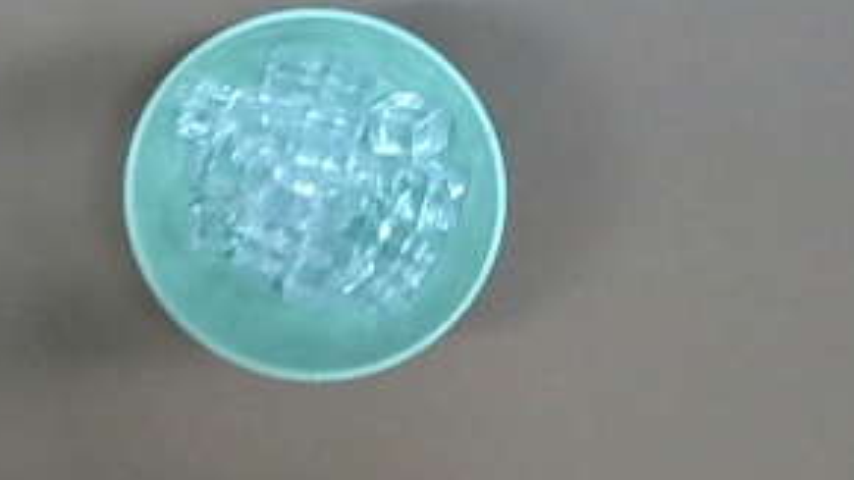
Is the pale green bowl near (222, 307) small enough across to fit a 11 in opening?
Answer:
Yes
